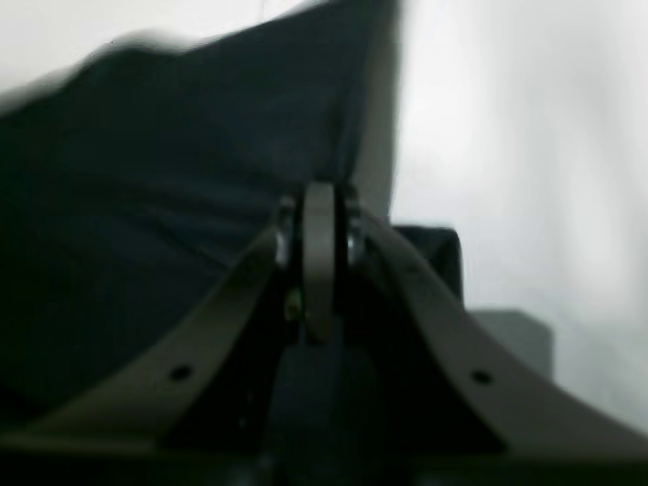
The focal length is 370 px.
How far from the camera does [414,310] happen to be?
71 mm

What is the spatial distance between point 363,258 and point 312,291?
0.016 m

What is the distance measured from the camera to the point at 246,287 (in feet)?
0.264

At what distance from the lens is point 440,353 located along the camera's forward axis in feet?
0.201

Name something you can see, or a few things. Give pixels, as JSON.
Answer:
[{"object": "cloth", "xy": [133, 168]}]

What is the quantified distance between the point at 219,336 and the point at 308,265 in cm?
3.4

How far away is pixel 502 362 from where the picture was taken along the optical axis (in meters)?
0.059

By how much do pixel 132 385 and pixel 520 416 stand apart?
0.056 meters

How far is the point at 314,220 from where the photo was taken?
0.318ft

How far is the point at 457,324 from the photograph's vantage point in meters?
0.067

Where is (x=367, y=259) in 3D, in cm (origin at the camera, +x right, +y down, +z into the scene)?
(1.1, 0.4, 9.3)

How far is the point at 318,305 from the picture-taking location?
0.096 metres

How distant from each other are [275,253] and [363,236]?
0.076 ft

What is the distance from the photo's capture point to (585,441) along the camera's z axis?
0.152 ft

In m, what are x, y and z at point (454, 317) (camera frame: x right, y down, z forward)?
(0.025, 0.014, 0.069)

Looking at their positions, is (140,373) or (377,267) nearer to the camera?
(140,373)
